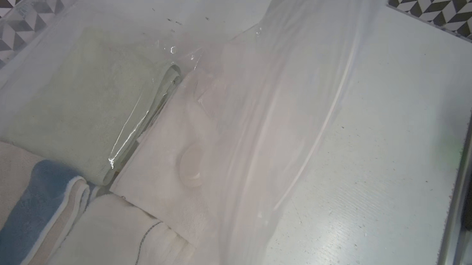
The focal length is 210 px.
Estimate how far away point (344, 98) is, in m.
0.339
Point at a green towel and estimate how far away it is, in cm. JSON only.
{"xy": [81, 123], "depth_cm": 31.4}
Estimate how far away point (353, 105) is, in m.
0.337
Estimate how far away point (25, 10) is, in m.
0.382
